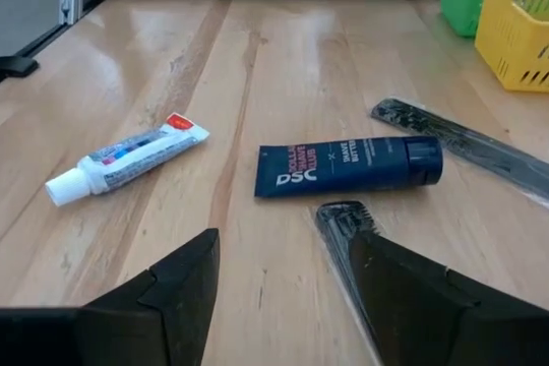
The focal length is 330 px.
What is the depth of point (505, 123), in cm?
24.2
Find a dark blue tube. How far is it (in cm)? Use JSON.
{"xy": [388, 163], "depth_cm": 17.8}
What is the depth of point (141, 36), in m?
0.370
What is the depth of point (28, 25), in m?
0.404
